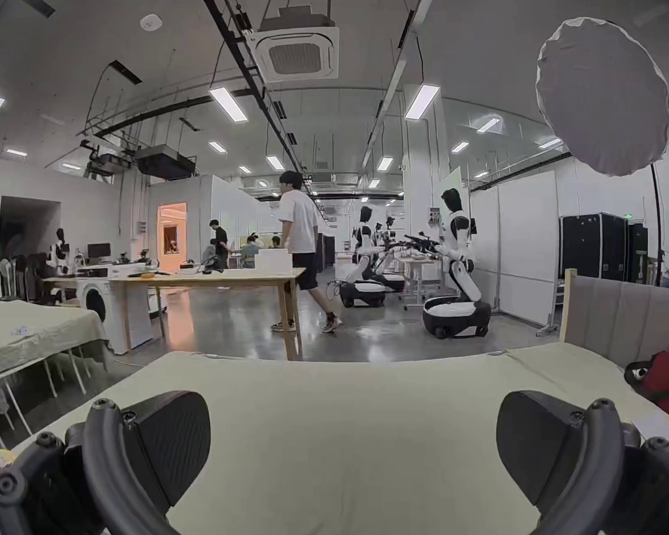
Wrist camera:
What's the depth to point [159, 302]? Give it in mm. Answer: Roughly 2388 mm from the viewpoint.
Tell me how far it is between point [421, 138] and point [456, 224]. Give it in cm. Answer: They're about 438.7 cm apart.
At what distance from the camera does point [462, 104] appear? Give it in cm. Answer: 546.5 cm or so.
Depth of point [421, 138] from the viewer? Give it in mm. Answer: The camera is 5529 mm from point [421, 138].
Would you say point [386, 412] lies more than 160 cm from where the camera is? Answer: No.
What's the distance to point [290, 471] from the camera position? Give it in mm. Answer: It's 438 mm away.
